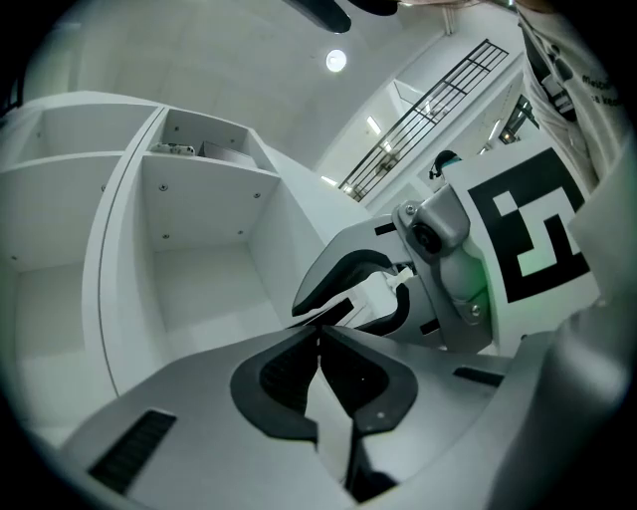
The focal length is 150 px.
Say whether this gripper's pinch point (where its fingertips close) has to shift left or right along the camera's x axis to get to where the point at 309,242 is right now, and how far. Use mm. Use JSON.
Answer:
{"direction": "left", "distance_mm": 26}

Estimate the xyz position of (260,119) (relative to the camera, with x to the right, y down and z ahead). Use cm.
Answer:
(-124.4, -288.3, 244.7)

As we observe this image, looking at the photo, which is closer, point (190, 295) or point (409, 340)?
point (409, 340)

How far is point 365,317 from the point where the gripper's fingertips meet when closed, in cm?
12.3

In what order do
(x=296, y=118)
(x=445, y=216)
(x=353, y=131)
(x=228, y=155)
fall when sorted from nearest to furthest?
(x=445, y=216)
(x=228, y=155)
(x=296, y=118)
(x=353, y=131)

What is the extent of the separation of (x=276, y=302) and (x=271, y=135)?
155.95 inches

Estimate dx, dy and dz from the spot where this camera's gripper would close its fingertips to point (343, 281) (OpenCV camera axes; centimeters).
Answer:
(1.4, -2.9, 2.2)

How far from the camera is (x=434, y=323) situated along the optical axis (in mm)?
75

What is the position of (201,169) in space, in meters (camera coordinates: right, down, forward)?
(-0.196, -0.141, 0.195)

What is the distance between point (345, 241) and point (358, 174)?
15.470ft

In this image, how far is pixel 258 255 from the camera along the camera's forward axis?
1.338 feet

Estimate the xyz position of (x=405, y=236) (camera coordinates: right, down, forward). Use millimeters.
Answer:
(58, -12, 91)

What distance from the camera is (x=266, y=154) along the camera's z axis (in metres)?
0.34

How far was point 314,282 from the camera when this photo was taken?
0.12 m

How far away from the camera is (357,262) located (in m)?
0.12

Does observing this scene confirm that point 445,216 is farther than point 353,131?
No

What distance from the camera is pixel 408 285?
3.46 inches

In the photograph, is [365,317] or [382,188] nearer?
[365,317]

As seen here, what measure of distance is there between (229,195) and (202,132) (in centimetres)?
30.9

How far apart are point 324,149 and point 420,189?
106.76 inches

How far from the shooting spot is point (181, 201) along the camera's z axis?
213 mm

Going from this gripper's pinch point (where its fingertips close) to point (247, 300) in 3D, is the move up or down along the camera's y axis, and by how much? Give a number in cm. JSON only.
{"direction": "down", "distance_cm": 6.4}

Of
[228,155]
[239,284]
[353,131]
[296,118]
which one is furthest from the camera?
[353,131]

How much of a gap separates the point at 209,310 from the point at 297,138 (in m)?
4.22

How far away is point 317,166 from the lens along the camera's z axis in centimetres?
400.9

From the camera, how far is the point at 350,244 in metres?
0.12

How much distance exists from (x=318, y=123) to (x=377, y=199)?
8.200 feet
